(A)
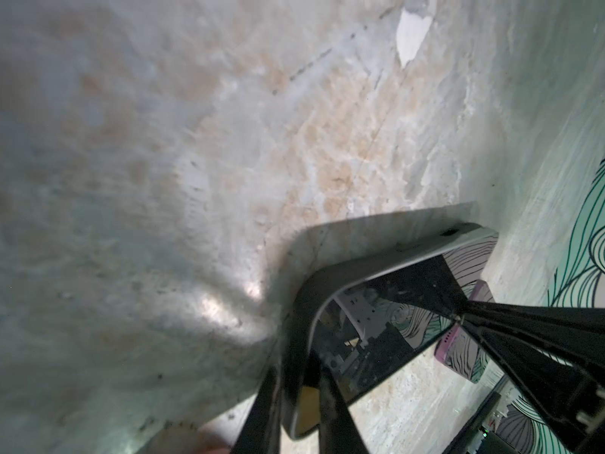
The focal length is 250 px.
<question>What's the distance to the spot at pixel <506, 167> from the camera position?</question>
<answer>18.3 centimeters</answer>
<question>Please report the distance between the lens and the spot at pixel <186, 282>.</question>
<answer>6.6 centimeters</answer>
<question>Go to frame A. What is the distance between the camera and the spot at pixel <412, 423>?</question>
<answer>22.1 centimeters</answer>
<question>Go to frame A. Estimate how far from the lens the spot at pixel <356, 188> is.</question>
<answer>9.6 centimeters</answer>
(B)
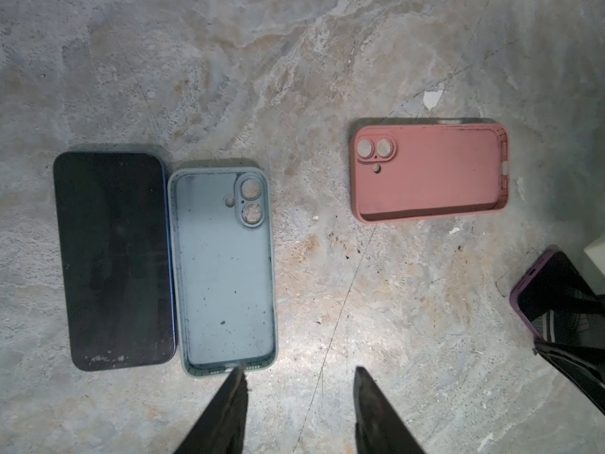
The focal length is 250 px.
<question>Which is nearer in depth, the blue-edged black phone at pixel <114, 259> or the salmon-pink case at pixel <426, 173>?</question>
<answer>the blue-edged black phone</answer>
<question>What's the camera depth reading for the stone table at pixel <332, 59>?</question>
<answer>21.2 centimeters</answer>
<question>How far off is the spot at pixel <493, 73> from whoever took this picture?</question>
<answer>24.0 centimeters</answer>
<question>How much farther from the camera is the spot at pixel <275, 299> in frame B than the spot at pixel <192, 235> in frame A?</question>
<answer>14.6 centimeters</answer>
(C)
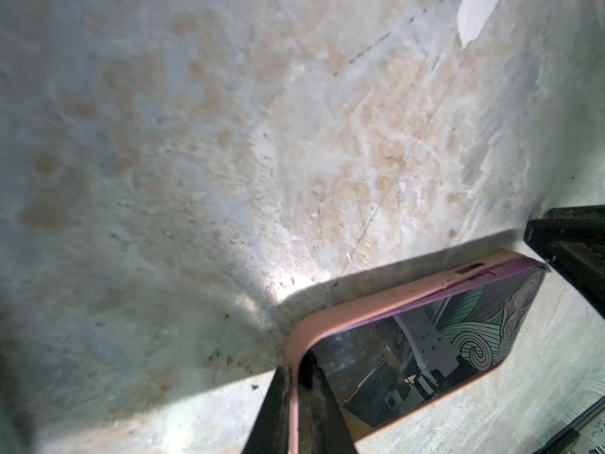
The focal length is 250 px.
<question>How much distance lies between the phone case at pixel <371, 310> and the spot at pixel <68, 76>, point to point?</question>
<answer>10.7 centimeters</answer>
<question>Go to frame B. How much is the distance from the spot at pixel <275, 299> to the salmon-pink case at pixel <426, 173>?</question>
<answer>16.8 centimeters</answer>
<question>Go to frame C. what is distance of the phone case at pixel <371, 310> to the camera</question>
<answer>9.9 centimeters</answer>
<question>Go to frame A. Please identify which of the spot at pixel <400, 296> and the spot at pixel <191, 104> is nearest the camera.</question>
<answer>the spot at pixel <191, 104></answer>
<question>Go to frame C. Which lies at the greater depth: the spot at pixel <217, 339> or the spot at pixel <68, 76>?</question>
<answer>the spot at pixel <217, 339></answer>
